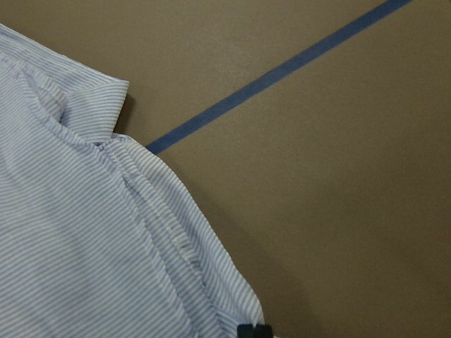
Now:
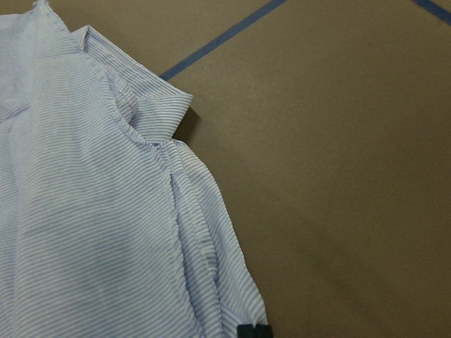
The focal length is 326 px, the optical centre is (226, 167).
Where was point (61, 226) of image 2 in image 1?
out of view
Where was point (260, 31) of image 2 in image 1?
[309, 88]
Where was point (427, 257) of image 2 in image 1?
out of view
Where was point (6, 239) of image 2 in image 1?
out of view
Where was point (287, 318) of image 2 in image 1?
out of view
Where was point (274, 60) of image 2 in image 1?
[327, 138]
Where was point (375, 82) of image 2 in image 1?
out of view
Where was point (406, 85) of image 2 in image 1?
out of view
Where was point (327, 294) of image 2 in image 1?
out of view
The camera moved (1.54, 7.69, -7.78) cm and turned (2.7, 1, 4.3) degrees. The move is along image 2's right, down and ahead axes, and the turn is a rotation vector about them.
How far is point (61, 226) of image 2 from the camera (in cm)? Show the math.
Same point in image 1: out of view, so can't triangulate
Depth ≈ 21.2 cm
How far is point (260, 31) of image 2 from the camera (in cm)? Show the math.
Same point in image 1: (309, 88)
Lens distortion: small
Without the rotation = (309, 88) rotated by (-2.7, -1, -4.3) degrees = (297, 99)
Shift in y = 99 − 31 = 68 px
Pixels from centre = 99 − 167 = -68 px
Depth = (focal length × move down − pixels from centre × move ahead) ÷ shift = (326 × 7.69 − (-68) × (-7.78)) ÷ 68 = (2506.94 − 529.04) ÷ 68 = 1977.9 ÷ 68 = 29.1 cm
